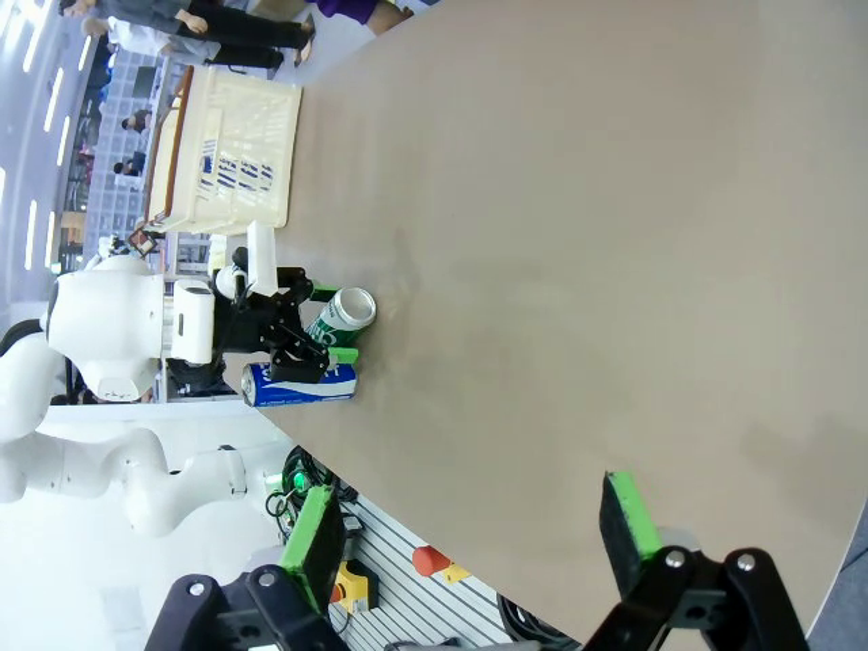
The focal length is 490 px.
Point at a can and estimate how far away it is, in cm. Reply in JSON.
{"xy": [261, 392], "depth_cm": 48.0}
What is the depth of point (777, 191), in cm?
20.1
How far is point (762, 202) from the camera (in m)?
0.209
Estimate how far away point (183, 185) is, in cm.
65.0
